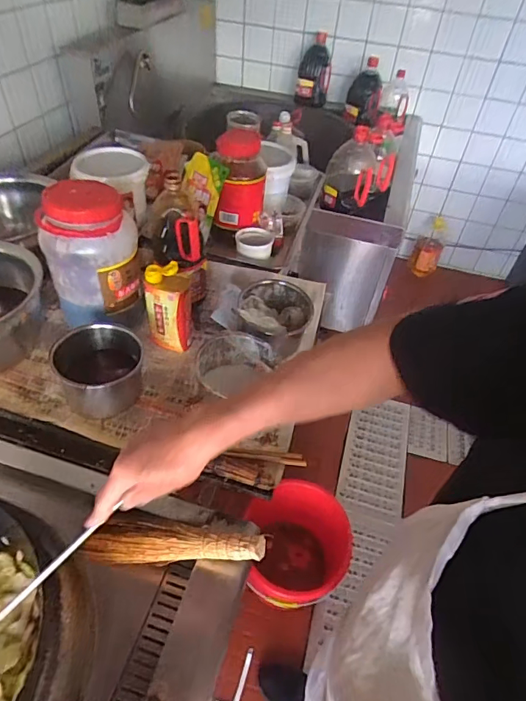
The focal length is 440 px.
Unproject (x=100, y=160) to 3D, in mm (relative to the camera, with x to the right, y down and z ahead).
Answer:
(-439, -514, 1200)

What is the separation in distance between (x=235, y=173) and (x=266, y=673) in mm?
1354

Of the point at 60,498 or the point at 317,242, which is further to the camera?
the point at 317,242

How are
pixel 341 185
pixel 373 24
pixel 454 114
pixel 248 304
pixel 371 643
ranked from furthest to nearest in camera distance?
pixel 454 114 → pixel 373 24 → pixel 341 185 → pixel 248 304 → pixel 371 643

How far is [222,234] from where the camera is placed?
1.236 m

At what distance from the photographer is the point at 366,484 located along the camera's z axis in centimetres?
172.1

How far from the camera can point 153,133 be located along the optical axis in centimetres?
187.5

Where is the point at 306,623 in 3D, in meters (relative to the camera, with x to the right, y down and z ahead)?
(0.130, 0.817, 1.320)

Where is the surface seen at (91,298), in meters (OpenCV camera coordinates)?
(-0.331, -0.100, 0.856)

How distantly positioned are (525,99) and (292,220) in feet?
5.718

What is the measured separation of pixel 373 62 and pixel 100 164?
5.391 feet

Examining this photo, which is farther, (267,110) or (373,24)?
(267,110)

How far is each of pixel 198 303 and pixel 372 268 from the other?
3.028 ft

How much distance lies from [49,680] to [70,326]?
614 mm

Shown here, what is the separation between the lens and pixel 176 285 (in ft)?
2.717

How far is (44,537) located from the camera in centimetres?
72.5

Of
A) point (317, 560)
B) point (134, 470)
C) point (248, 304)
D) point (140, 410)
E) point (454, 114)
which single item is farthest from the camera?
point (454, 114)

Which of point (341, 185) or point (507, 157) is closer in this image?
point (341, 185)

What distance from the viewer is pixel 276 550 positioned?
54.71 inches

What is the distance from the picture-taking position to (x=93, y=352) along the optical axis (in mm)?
846

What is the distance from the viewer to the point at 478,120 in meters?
2.249

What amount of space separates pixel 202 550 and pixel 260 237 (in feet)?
2.644

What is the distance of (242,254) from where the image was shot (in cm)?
111.3
